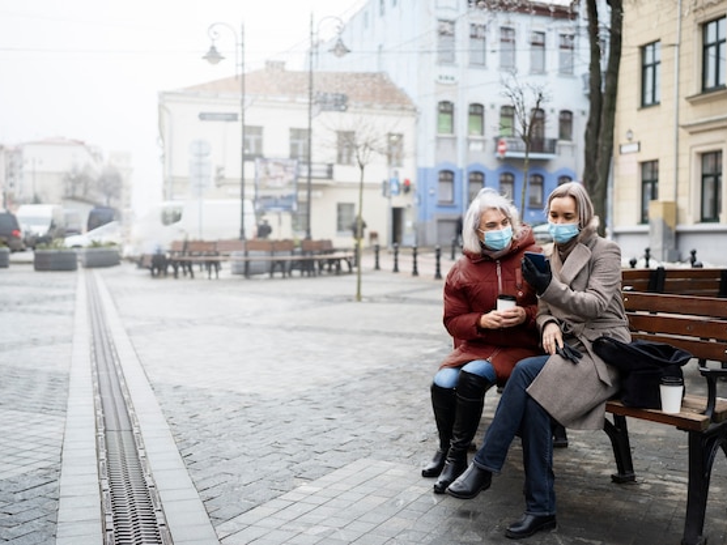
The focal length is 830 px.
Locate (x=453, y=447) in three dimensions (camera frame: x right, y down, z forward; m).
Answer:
(0.47, 0.93, 4.41)

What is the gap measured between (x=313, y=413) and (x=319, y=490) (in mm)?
1863

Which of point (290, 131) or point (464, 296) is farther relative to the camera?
point (290, 131)

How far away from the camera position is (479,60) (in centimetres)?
4609

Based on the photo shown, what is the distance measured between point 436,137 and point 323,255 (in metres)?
22.8

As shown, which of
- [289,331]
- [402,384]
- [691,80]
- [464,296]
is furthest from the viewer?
[691,80]

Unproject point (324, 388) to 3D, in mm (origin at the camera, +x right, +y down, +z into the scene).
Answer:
(-338, 1020, 7294)

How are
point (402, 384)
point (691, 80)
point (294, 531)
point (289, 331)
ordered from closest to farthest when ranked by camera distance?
point (294, 531) < point (402, 384) < point (289, 331) < point (691, 80)

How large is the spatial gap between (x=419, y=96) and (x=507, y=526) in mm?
44000

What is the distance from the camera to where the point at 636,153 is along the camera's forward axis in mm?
23401

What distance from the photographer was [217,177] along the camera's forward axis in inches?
1729

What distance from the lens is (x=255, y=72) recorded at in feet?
164

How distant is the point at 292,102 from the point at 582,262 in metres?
43.2

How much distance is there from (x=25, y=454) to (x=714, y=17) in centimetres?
1976

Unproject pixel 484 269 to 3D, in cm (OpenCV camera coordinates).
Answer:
(67, -1, 460)

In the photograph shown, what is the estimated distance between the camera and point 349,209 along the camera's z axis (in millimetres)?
47120

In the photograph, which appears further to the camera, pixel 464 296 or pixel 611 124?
pixel 611 124

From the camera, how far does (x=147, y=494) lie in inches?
175

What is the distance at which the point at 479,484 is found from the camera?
4099 mm

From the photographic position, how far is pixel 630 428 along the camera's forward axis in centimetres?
583

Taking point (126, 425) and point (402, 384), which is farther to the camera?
point (402, 384)

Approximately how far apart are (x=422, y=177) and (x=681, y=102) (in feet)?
82.1

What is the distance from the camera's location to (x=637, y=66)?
23292 millimetres
